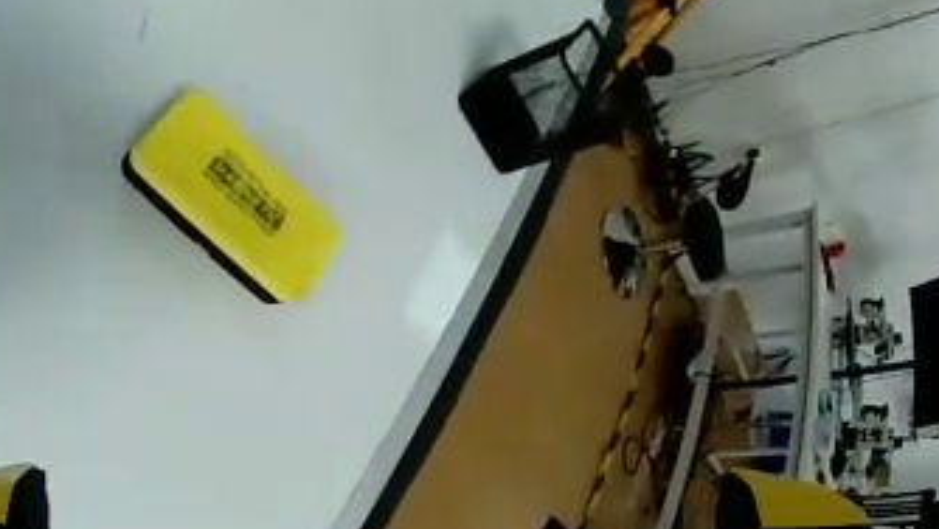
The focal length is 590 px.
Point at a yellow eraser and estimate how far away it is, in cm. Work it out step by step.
Pixel: (195, 161)
Opposite edges: (156, 125), (315, 279)
Apparent size = √((315 − 156)² + (279 − 125)²) = 221 px
Real size ≈ 10.6 cm
Depth = focal length × real size ÷ apparent size = 590 × 10.6 ÷ 221 = 28.3 cm
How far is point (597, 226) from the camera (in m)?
2.127
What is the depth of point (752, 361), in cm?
309.5
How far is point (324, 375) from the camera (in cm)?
31.3
